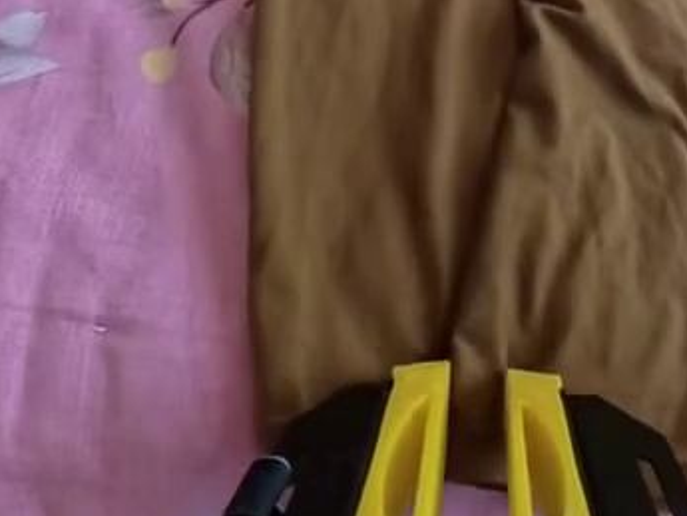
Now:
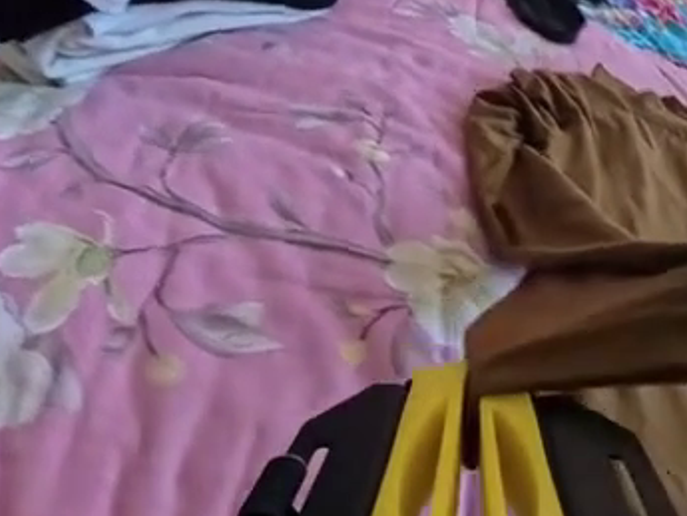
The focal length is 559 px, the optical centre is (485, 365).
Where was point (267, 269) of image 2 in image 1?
out of view
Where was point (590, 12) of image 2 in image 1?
out of view
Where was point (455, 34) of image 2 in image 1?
out of view
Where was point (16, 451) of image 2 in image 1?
out of view
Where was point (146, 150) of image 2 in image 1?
out of view
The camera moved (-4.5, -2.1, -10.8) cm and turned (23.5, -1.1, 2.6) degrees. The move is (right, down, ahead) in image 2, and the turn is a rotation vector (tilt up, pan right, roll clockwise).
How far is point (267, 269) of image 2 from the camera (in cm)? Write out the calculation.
In image 1: out of view, so can't triangulate
Estimated depth ≈ 30.4 cm
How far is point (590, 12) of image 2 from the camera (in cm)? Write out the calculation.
In image 1: out of view, so can't triangulate
Estimated depth ≈ 83.0 cm
